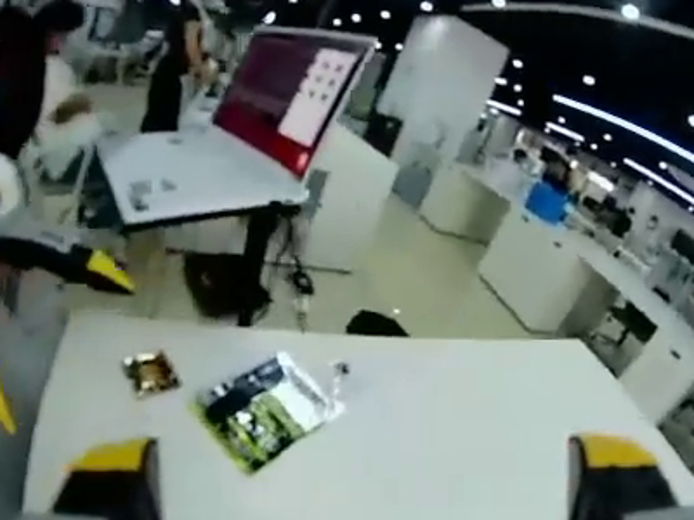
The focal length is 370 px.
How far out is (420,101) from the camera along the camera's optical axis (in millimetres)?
4047

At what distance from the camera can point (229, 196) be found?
43.3 cm

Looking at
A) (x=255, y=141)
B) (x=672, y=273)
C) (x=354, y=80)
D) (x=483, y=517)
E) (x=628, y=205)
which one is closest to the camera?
(x=483, y=517)

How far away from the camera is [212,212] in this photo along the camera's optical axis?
412 mm

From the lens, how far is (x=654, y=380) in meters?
1.417

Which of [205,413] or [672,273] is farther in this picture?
[672,273]

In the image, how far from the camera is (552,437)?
19.16 inches

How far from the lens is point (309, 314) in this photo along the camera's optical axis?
1.786 meters

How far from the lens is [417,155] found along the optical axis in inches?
162.65

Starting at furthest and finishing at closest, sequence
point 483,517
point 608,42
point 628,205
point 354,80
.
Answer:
1. point 628,205
2. point 608,42
3. point 354,80
4. point 483,517

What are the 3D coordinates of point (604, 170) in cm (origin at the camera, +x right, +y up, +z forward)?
(427.6, 158.0, 485.3)

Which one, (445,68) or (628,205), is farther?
(628,205)

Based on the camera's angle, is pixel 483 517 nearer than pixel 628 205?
Yes

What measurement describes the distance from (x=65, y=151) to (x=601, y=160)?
674.8 centimetres

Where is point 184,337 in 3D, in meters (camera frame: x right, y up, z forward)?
(-0.219, -0.101, 0.447)

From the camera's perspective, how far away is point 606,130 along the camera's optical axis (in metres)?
4.478

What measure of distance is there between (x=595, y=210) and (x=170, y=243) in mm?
5806

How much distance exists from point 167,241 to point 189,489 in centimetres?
170.5

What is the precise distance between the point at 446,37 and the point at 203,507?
4.735 m

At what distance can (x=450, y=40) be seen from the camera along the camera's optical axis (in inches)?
147.54

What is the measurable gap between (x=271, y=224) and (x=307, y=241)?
134.7 cm

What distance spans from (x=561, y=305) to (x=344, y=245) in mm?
1667

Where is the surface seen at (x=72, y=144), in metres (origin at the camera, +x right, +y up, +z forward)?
(-1.091, 0.473, 1.083)
